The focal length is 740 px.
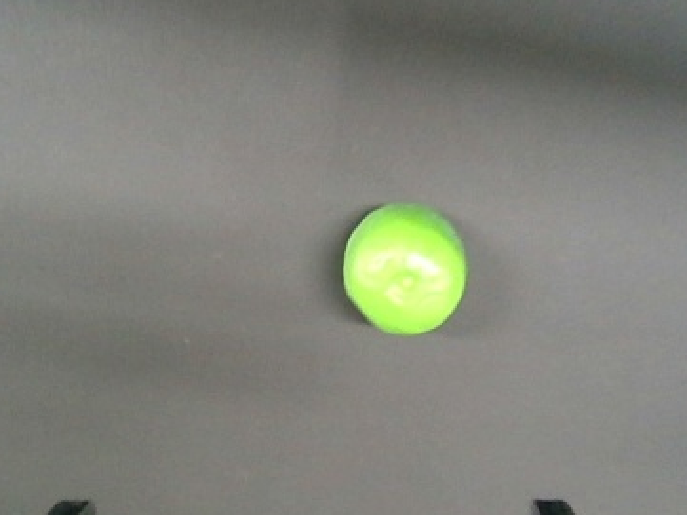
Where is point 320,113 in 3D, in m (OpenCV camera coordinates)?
(-0.014, -0.093, 0.473)

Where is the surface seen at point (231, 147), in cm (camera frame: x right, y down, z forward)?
(-7.3, -7.1, 47.9)

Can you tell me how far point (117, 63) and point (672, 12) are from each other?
0.35 m

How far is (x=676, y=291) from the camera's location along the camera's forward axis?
0.49 meters

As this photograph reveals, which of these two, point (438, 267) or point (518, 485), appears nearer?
point (438, 267)

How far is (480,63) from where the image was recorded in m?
0.47

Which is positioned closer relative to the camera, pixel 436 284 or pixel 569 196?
pixel 436 284

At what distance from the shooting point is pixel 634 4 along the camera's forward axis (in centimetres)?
45.6

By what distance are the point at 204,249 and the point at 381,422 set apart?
170 mm

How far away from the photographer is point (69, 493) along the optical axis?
52.8cm

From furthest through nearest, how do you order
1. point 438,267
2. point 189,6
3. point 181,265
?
point 181,265 > point 189,6 > point 438,267

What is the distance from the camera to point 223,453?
20.42 inches

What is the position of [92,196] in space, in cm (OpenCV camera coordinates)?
(-16.6, -4.0, 48.8)

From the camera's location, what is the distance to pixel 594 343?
1.626 ft

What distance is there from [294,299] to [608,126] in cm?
23.3

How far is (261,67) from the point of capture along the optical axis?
0.47 metres

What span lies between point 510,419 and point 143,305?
26.4cm

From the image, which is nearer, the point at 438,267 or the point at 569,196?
the point at 438,267

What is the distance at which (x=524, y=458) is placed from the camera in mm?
512

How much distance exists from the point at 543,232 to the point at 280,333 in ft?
0.61

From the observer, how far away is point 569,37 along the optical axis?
0.46 meters

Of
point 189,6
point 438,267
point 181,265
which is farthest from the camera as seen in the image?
point 181,265
